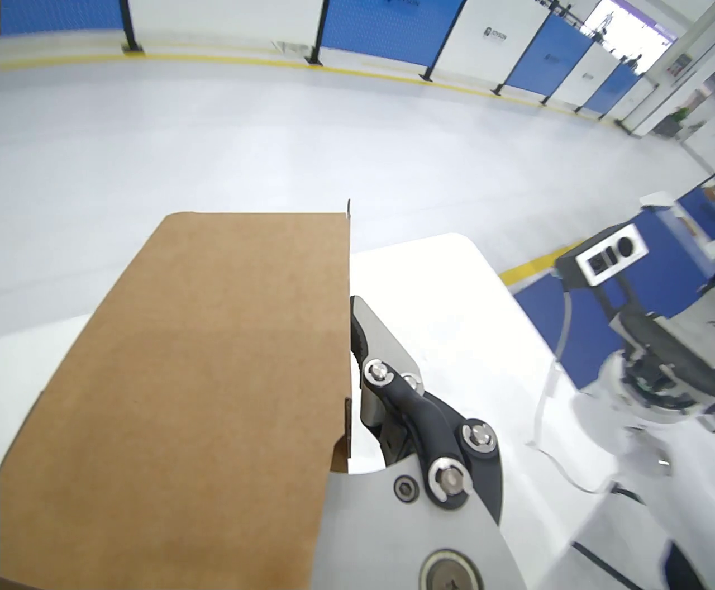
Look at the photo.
1. Am I right that the broad brown panel located at (184, 390) is closer to the camera than the spot at pixel (332, 12), or not?
yep
2. Which of the spot at pixel (385, 12) and the spot at pixel (258, 350) is at the greater distance from the camera? Reply in plain English.
The spot at pixel (385, 12) is more distant.
3. How far back from the lens is the spot at pixel (252, 103)? Reply in plain English.
Roughly 1727 mm from the viewpoint.
